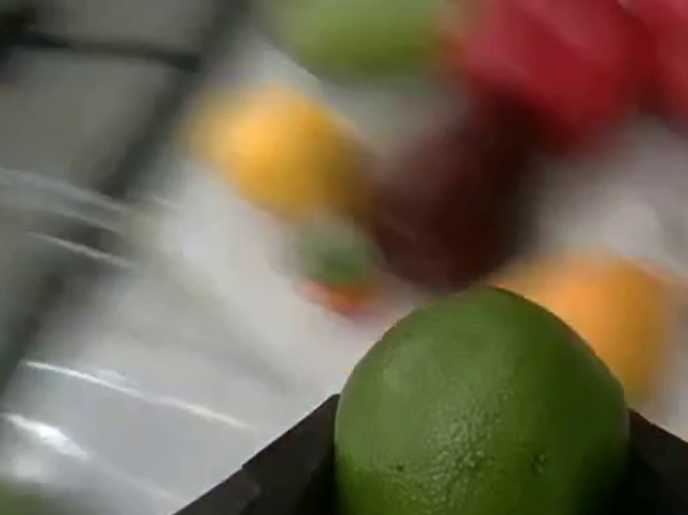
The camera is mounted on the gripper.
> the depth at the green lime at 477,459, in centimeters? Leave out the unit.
7.1
